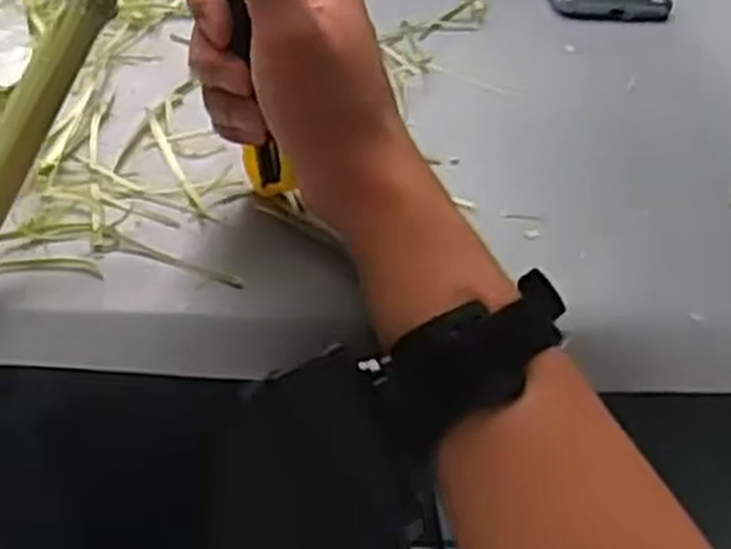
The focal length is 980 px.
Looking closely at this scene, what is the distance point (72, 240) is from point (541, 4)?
34.5 centimetres

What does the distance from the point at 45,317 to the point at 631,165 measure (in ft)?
1.025

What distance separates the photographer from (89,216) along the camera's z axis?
42.2 cm

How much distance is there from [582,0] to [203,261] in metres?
0.326

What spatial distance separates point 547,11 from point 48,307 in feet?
1.223

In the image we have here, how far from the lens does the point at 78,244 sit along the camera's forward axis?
1.335 feet

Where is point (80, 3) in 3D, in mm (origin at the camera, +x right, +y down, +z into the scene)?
(-115, -110, 382)

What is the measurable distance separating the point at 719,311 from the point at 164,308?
0.239 meters

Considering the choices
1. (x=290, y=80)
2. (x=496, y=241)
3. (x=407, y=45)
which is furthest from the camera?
(x=407, y=45)

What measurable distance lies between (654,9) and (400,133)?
317 mm

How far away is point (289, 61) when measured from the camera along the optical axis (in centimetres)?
36.0

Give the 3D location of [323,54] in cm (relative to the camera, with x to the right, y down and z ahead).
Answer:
(-1.6, -8.2, 36.0)

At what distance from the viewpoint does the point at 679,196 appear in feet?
1.676

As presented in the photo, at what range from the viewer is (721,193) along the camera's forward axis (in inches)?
20.02

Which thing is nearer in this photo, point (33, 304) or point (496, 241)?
point (33, 304)

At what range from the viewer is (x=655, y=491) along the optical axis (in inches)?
13.77

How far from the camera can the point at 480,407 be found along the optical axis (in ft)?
1.186

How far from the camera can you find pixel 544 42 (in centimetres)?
59.4

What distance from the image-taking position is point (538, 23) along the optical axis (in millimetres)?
601

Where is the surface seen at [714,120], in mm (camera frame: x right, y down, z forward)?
(187, -84, 551)

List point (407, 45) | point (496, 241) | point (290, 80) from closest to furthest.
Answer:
point (290, 80)
point (496, 241)
point (407, 45)

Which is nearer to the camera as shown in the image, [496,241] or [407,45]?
[496,241]
